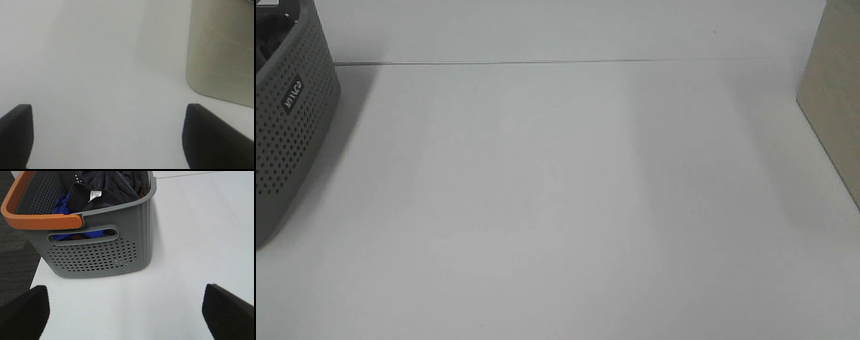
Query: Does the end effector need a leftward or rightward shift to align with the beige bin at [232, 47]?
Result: right
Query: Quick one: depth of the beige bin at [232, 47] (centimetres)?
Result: about 32.2 cm
